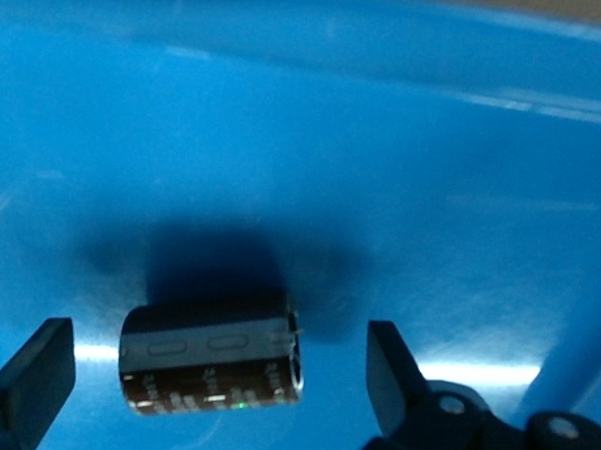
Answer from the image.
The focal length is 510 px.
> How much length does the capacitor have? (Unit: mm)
~49 mm
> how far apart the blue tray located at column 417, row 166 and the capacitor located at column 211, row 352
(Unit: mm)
~73 mm
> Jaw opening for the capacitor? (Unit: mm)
~30 mm
